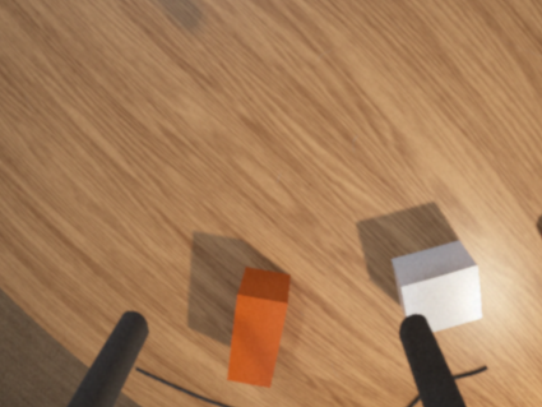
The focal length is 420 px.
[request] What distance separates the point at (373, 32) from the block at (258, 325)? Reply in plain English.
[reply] It's about 20.8 cm.
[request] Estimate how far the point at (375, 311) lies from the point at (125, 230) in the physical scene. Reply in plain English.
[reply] I'd say 20.2 cm.
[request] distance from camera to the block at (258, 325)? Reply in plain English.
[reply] 27.9 cm.
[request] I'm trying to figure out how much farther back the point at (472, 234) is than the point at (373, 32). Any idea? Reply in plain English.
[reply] 4.2 cm more distance.
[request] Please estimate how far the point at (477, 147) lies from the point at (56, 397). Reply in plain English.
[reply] Somewhere around 190.0 cm.
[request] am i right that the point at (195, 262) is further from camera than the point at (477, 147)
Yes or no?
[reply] yes
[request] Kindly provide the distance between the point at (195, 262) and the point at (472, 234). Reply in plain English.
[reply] ~20.7 cm
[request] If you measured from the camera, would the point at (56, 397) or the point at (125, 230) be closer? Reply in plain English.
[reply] The nearer one is the point at (125, 230).
